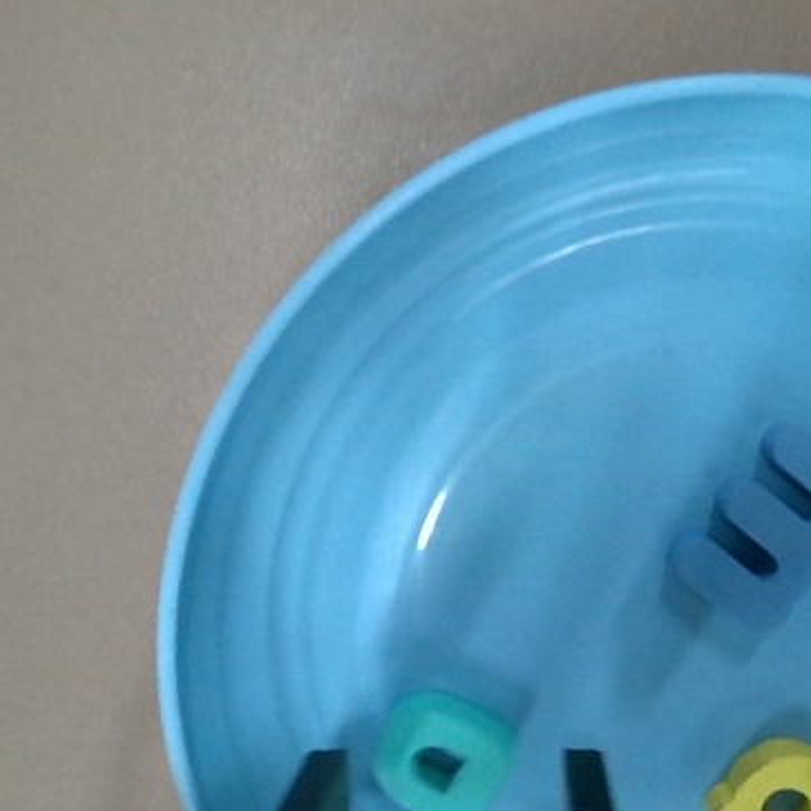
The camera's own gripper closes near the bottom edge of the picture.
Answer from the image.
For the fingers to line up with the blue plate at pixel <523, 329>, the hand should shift 13 millimetres right.
